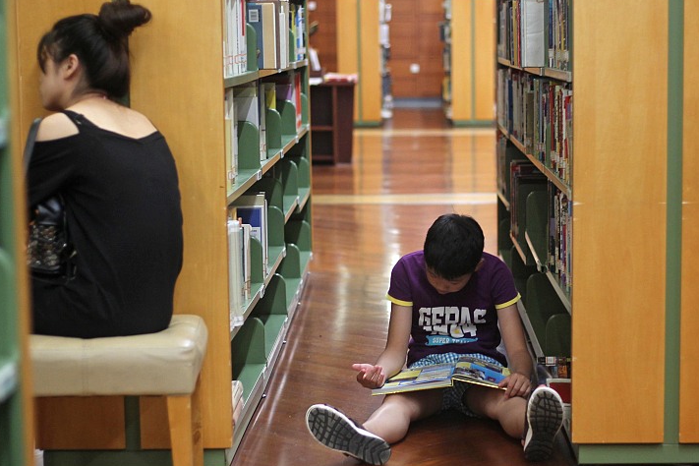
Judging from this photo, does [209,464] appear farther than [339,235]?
No

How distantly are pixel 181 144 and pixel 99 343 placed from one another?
25.4 inches

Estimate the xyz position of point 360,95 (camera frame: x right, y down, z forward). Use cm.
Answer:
(15, -193, 1525)

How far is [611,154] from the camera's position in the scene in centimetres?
303

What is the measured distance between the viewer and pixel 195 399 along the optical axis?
3041 mm

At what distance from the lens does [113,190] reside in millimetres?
2773

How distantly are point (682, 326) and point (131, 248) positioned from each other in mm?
1564

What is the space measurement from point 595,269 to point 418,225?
4394 millimetres

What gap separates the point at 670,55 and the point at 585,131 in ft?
1.03

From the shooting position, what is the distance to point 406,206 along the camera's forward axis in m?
8.27

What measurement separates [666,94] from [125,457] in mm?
1890

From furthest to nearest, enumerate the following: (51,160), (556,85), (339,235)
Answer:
(339,235), (556,85), (51,160)

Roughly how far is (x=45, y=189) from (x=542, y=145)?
203 cm

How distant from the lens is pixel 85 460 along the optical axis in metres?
3.25

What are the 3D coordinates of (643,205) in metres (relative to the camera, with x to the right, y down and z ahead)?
(0.83, -0.08, 3.05)

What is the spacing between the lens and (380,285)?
5826 millimetres

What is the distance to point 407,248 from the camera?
672cm

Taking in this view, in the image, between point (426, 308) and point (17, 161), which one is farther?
point (426, 308)

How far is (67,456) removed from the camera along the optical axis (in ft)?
10.7

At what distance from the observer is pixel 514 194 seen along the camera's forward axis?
518 cm

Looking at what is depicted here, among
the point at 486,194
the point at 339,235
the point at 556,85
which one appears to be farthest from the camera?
the point at 486,194

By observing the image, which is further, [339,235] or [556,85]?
[339,235]

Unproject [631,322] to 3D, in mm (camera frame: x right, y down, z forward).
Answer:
(812, 259, 3105)
